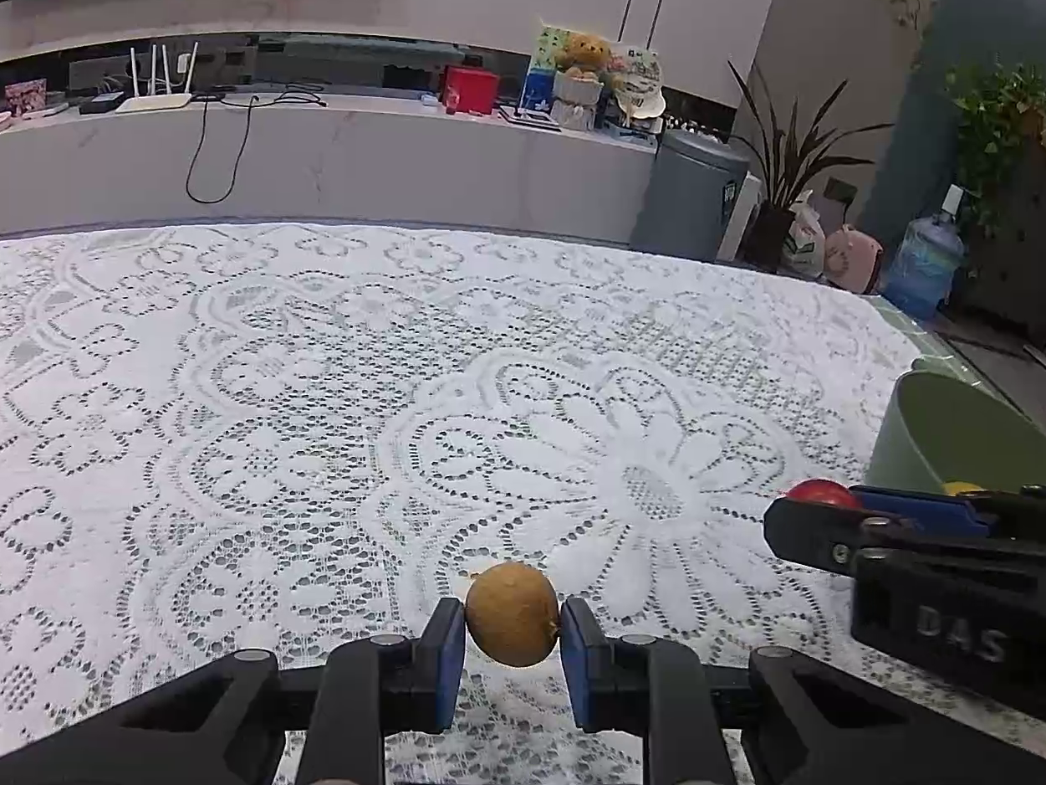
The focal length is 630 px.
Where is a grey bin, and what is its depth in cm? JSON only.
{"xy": [694, 184], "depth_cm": 148.3}
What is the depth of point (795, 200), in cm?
188.5
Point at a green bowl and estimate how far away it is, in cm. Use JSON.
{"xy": [945, 430], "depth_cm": 31.2}
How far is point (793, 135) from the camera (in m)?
1.769
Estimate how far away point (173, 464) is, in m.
0.245
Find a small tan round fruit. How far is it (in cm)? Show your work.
Location: (508, 603)
Endpoints: (511, 562), (511, 665)
Apparent size = 665 - 562 = 103 px
Physical size ~ 2.6 cm
Depth = focal length * physical size / apparent size = 630 * 2.6 / 103 = 15.9 cm
